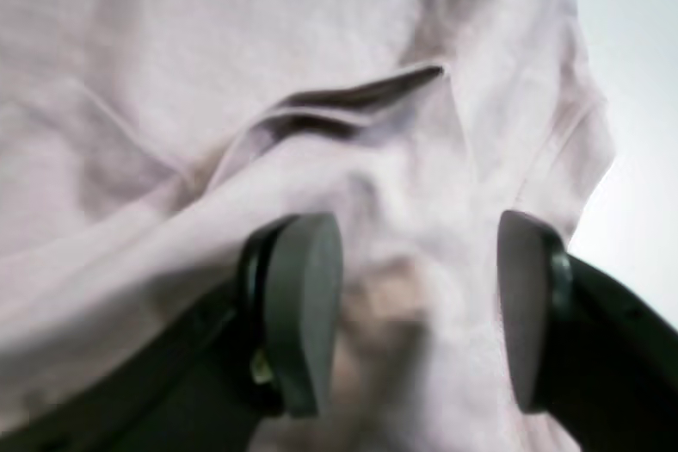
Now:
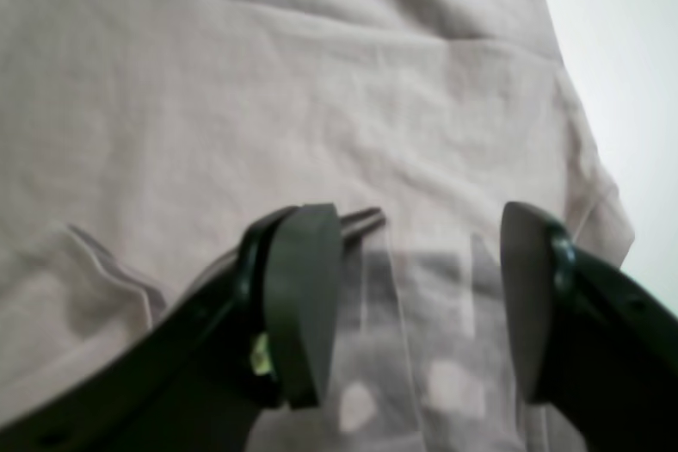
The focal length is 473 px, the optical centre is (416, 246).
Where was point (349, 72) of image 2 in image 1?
out of view
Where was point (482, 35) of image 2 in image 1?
out of view
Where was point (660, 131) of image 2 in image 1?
out of view
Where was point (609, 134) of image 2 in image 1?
out of view
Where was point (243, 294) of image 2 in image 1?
on the gripper
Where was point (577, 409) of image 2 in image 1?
on the gripper
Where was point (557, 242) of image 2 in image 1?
on the gripper
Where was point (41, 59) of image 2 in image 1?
out of view
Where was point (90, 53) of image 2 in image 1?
out of view
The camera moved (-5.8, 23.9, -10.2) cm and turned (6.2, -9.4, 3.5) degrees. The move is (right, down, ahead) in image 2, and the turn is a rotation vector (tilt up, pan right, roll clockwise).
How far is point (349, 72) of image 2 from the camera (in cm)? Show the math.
Match in image 1: out of view, so can't triangulate
Depth ≈ 19.3 cm
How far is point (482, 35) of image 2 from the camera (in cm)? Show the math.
Match in image 1: out of view, so can't triangulate
Depth ≈ 20.9 cm
